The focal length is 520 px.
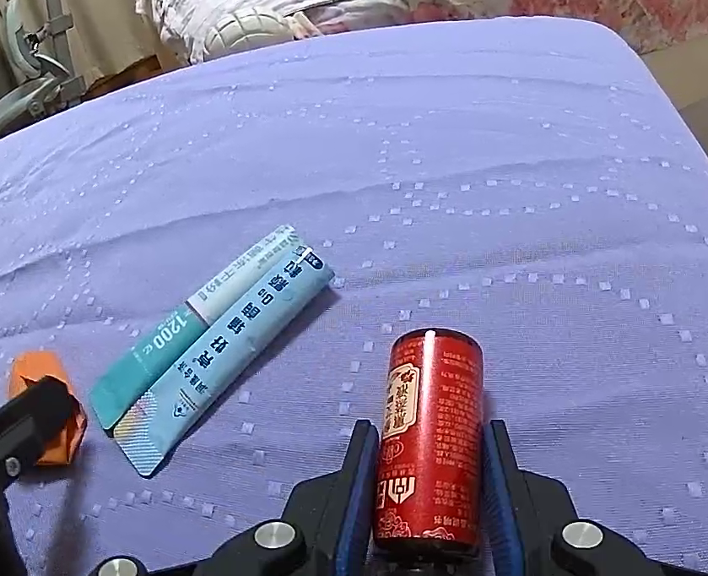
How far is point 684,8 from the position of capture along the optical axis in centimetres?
67.9

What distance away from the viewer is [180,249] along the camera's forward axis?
21.1cm

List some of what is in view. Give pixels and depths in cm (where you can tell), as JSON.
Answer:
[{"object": "red bottle", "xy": [429, 440], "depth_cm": 10.2}, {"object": "orange wrapper", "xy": [35, 367]}]

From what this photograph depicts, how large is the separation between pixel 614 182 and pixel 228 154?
7.27 inches

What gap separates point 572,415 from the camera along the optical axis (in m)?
0.119

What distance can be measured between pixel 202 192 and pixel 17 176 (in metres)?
0.229

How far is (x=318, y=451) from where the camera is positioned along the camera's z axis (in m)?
0.133

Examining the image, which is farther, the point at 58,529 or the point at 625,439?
the point at 58,529

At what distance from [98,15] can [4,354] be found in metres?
2.721

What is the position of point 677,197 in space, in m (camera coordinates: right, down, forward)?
(0.116, -0.035, 0.161)

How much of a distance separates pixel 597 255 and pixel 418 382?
0.265ft

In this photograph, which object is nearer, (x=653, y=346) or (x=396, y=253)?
(x=653, y=346)

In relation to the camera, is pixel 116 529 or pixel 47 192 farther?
pixel 47 192

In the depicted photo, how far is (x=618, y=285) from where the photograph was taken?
142mm

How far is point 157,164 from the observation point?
0.896 ft

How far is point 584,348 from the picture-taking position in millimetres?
131

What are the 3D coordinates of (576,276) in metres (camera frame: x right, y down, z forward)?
(0.068, -0.004, 0.148)

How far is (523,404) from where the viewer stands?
12.6cm
